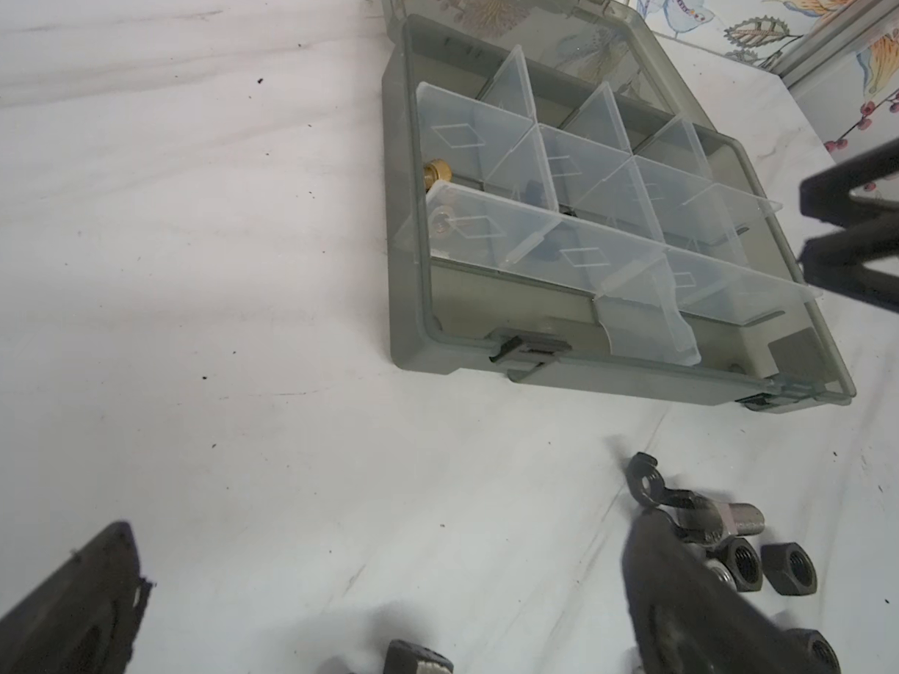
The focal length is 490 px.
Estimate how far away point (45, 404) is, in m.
0.176
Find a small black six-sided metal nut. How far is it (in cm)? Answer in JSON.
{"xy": [736, 551], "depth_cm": 25.1}
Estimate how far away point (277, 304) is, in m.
0.229
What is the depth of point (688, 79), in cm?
52.6
